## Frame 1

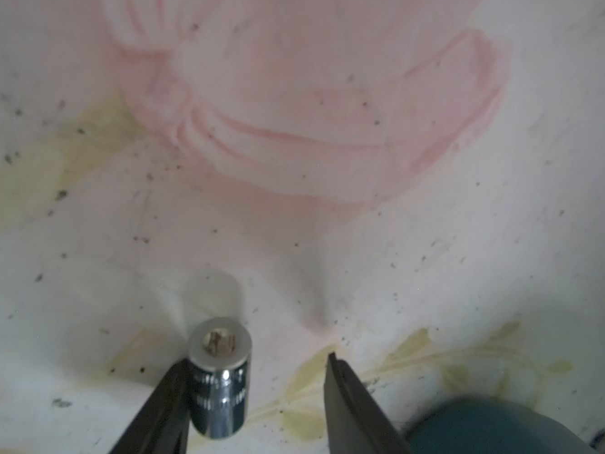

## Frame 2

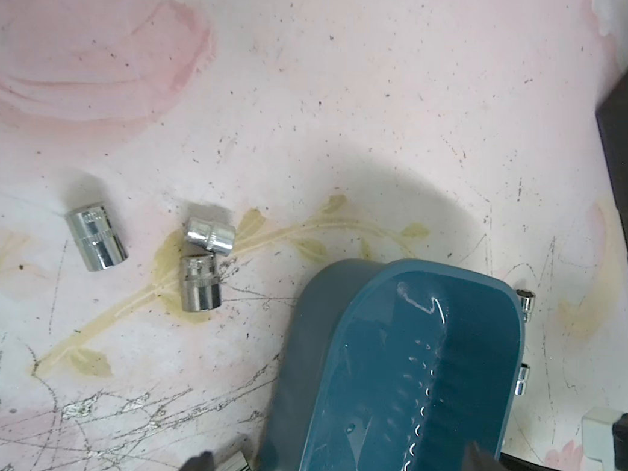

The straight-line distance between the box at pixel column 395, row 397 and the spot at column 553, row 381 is 242 mm.
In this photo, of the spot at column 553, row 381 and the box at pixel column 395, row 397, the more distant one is the spot at column 553, row 381.
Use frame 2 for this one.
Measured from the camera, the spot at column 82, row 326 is 198 mm away.
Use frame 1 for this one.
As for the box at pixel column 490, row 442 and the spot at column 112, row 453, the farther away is the box at pixel column 490, row 442.
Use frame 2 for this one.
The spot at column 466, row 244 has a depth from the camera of 328 mm.
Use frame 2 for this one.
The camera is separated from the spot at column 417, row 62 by 277 mm.
